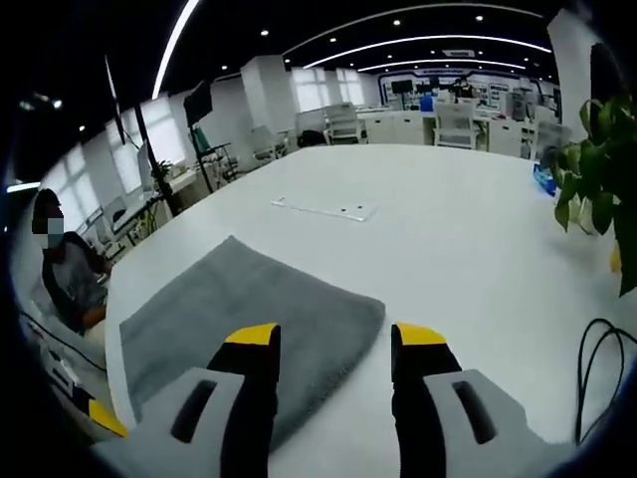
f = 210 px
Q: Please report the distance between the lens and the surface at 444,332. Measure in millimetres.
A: I'd say 176 mm.
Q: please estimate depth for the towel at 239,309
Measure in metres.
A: 0.263 m from the camera.
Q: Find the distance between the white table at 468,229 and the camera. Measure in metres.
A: The depth is 0.295 m.
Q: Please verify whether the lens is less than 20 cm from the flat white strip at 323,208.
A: nope
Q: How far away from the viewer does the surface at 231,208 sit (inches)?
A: Somewhere near 24.2 in.
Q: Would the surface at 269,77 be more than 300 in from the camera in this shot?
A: nope
